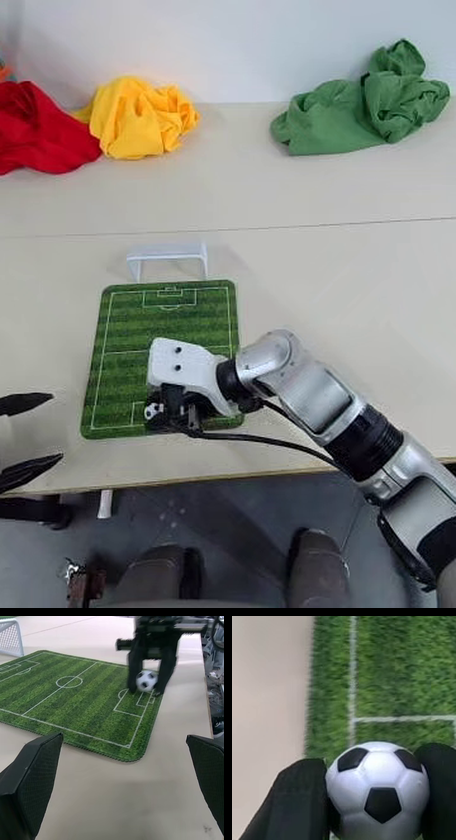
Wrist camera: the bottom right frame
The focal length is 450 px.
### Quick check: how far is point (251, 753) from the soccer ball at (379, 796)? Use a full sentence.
The actual distance between point (251, 753) and the soccer ball at (379, 796) is close to 6.5 centimetres.

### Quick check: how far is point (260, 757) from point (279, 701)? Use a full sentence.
The actual distance between point (260, 757) and point (279, 701) is close to 2.0 centimetres.

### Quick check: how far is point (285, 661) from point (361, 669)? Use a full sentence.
The actual distance between point (285, 661) and point (361, 669) is close to 2.6 centimetres.

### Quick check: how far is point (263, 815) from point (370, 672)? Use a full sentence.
The actual distance between point (263, 815) and point (370, 672) is close to 8.1 centimetres.

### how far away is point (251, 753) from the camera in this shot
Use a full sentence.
From where the picture was taken, point (251, 753) is about 13.6 centimetres away.

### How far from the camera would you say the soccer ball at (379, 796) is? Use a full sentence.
The soccer ball at (379, 796) has a depth from the camera of 8.1 centimetres.

